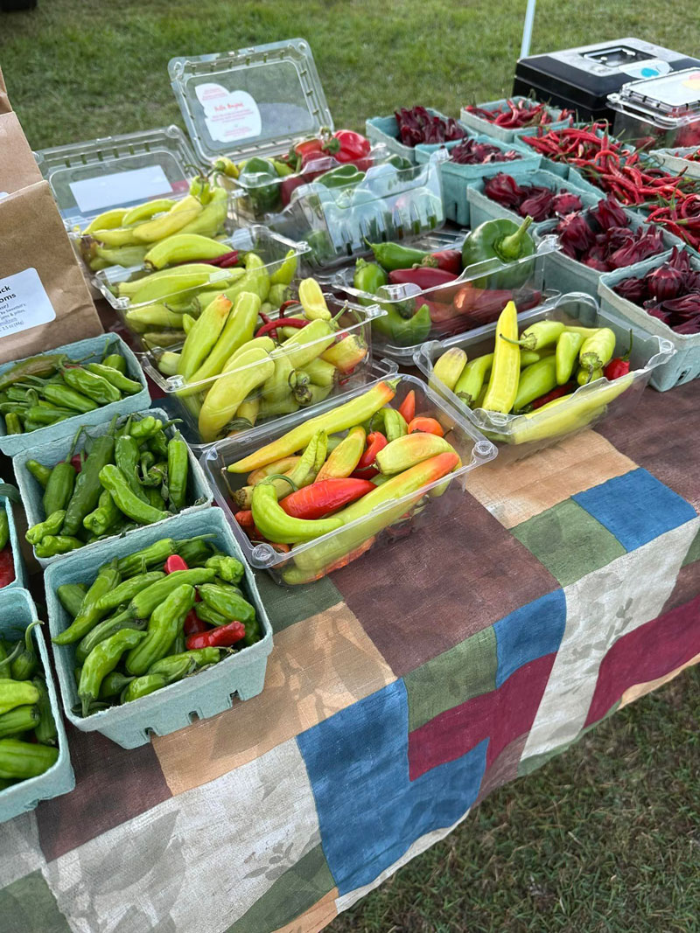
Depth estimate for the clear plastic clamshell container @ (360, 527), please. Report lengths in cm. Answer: 57.8
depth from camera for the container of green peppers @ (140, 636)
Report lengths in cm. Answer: 50.2
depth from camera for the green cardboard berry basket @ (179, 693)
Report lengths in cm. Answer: 48.5
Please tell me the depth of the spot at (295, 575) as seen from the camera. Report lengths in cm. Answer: 59.0
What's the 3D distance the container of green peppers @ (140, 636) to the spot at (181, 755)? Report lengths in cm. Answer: 8.0
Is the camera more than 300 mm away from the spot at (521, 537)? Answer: Yes
